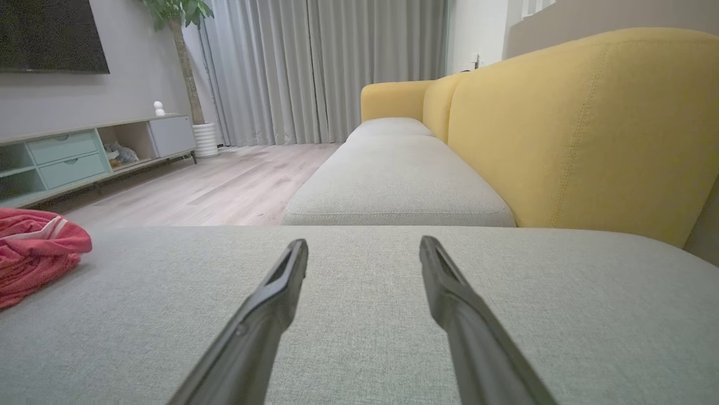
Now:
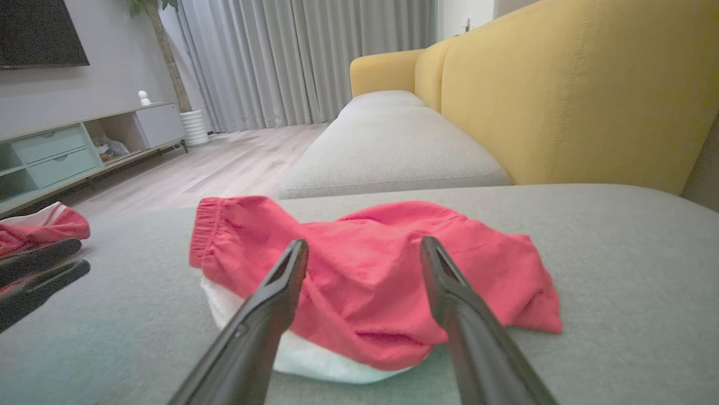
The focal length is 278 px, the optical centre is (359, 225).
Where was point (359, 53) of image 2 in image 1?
[371, 78]
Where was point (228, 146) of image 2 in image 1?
[237, 160]
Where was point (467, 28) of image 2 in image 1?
[476, 64]
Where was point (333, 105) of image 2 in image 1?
[342, 126]
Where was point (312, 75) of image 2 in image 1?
[324, 97]
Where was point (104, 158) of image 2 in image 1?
[114, 164]
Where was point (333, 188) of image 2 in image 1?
[338, 215]
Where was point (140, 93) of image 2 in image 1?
[156, 104]
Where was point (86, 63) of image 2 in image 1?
[107, 71]
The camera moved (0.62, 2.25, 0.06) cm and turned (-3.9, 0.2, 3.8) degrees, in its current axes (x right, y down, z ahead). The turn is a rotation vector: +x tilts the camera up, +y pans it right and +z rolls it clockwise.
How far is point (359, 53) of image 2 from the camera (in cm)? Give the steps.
Match in image 1: (371, 78)
Lens distortion: small
With the camera's turn undone = (371, 78) rotated by (3.9, -0.2, -3.8) degrees = (360, 52)
Parallax in x = 360 - 359 = 1 px, too small to triangulate
Depth ≈ 322.2 cm
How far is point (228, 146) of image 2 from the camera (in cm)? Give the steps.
Match in image 1: (237, 160)
Lens distortion: small
With the camera's turn undone = (237, 160) rotated by (3.9, -0.2, -3.8) degrees = (229, 148)
Parallax in y = 148 - 146 = 2 px, too small to triangulate
Depth ≈ 288.8 cm
